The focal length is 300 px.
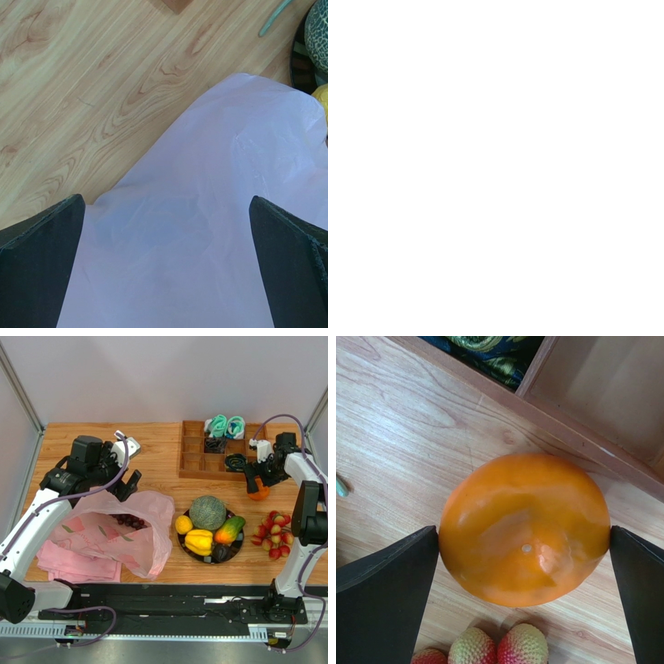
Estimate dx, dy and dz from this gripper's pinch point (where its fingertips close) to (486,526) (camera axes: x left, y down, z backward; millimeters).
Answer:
(18, -5, 22)

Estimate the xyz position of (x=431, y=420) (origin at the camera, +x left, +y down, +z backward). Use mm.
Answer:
(40, -46, -175)

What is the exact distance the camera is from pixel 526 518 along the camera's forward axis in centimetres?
12.4

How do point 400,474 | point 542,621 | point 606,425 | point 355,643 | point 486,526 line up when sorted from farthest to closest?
point 542,621
point 400,474
point 606,425
point 486,526
point 355,643

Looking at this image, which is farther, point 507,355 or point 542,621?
point 542,621

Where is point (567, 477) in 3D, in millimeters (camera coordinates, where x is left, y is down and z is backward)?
(-31, -10, -130)

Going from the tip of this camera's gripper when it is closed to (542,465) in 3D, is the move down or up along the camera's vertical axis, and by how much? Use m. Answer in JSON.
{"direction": "up", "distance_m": 0.032}

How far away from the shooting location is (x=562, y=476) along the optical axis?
5.08 inches

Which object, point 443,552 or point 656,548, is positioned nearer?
point 656,548

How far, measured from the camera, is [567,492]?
0.414ft

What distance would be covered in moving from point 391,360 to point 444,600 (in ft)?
0.546

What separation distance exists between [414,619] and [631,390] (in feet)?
0.495

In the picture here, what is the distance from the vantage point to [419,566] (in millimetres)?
126

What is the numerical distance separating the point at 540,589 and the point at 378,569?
7.1 centimetres

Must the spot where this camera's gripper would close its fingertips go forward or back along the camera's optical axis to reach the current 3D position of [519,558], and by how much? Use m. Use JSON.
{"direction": "back", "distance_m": 0.021}

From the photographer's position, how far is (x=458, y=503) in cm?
13.3

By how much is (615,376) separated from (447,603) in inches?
7.61

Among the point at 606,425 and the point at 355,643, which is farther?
the point at 606,425

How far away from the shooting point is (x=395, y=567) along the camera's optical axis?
104 mm

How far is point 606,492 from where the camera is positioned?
0.581 feet

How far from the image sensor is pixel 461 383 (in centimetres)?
16.4

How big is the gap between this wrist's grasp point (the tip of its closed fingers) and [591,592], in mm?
94

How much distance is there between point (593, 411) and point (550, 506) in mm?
67

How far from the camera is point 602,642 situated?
22.5 centimetres

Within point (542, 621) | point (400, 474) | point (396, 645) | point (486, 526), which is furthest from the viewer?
point (542, 621)

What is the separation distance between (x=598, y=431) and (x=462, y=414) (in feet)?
0.255

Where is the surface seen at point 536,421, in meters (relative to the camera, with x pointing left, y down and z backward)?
(-0.015, -0.033, -0.121)
